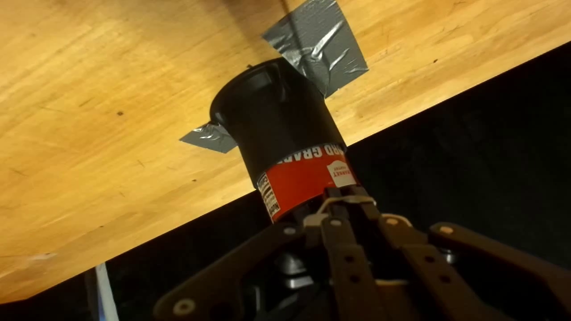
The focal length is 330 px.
[request] narrower than 50mm, the orange-red label at pixel <308, 178>? (Y/N)
[reply] Y
[request] Length of the orange-red label at pixel <308, 178>? Answer in mm.
[reply] 69
[request] i need the depth for the orange-red label at pixel <308, 178>
Answer in mm.
[reply] 227
